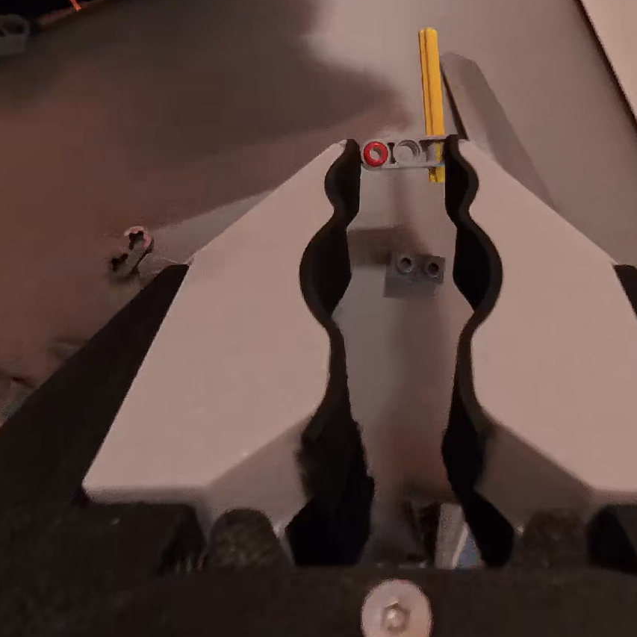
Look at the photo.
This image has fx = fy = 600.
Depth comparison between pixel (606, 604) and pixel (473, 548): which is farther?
Pixel (473, 548) is further.
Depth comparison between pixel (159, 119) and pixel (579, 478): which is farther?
Pixel (159, 119) is further.
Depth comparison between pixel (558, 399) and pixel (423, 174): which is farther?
Pixel (423, 174) is further.
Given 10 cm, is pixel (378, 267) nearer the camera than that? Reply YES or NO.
NO.
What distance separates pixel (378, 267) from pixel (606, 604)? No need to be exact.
roughly 13 cm
